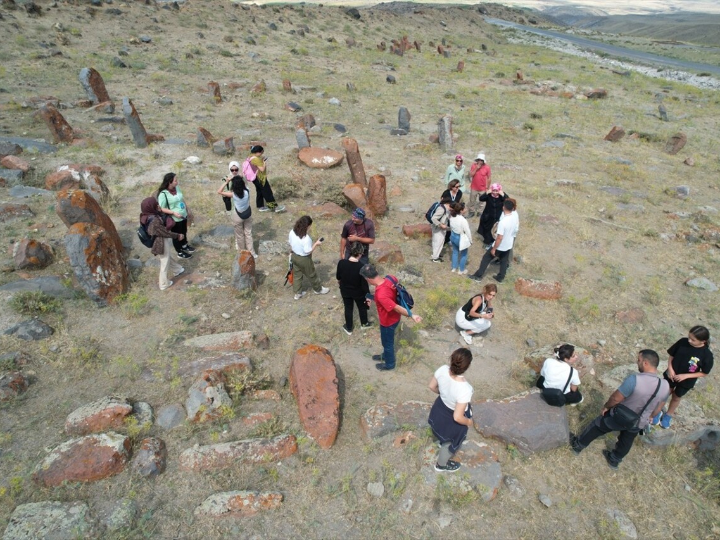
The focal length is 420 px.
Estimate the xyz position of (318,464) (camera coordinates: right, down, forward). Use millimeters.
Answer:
(-482, 2268, 4874)

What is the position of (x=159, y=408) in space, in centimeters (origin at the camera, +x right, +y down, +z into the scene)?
(-259, 179, 546)

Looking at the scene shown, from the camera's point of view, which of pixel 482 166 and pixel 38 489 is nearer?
pixel 38 489

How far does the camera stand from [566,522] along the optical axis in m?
4.44

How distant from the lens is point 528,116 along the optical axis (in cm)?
2023

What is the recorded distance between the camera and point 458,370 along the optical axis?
13.1 feet

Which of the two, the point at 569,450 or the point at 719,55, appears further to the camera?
the point at 719,55

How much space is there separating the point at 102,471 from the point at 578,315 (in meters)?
7.58

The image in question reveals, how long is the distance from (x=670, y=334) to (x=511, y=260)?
10.5 feet

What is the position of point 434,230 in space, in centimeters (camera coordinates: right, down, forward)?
(154, -81, 858)

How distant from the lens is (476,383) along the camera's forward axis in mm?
6139

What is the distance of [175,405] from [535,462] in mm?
4577

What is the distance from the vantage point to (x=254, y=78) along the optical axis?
23167 millimetres

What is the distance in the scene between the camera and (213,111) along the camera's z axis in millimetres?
18196

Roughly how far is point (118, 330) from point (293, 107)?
14.6 meters

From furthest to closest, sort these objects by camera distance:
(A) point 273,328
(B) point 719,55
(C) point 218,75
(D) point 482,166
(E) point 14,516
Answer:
(B) point 719,55, (C) point 218,75, (D) point 482,166, (A) point 273,328, (E) point 14,516

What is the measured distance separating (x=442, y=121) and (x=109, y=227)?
1163cm

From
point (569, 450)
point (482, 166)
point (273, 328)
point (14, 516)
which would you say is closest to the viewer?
point (14, 516)

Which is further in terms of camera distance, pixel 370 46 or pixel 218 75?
pixel 370 46

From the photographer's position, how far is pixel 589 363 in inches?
243

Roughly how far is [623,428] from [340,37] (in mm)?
39138

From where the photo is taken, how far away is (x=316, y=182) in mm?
12219

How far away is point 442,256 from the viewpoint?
29.9ft
